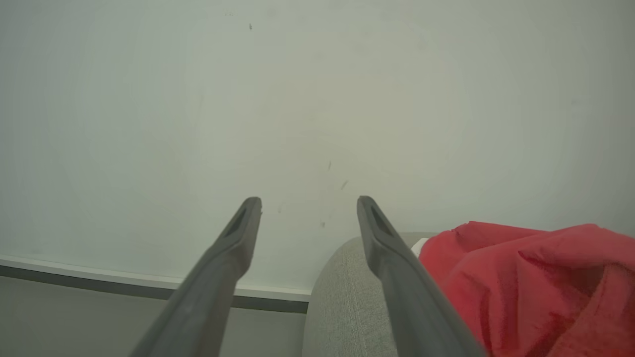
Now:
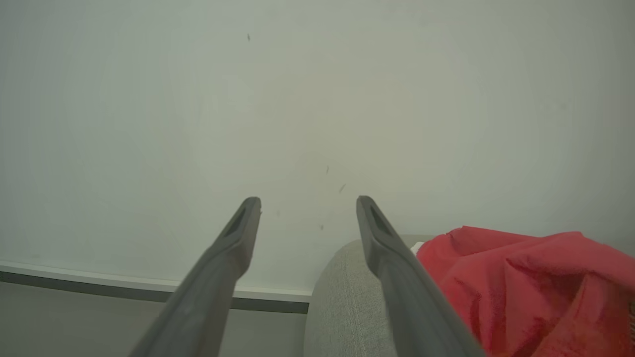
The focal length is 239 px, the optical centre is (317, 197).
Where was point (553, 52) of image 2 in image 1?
[562, 46]
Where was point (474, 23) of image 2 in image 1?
[481, 15]
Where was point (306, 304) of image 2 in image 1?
[306, 304]
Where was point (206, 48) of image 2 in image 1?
[207, 40]
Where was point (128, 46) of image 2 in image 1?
[129, 37]
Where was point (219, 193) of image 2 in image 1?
[218, 188]
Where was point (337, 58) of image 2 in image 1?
[340, 50]
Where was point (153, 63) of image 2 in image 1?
[154, 55]
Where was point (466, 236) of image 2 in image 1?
[473, 231]
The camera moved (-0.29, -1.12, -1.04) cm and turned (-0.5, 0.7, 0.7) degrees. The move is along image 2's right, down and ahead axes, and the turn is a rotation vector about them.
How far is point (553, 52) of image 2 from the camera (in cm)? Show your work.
In image 1: (562, 46)
Lens distortion: too large to triangulate
Estimated depth ≈ 36.9 cm
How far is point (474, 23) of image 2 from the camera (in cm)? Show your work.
In image 1: (481, 15)
Lens distortion: too large to triangulate
Estimated depth ≈ 35.7 cm
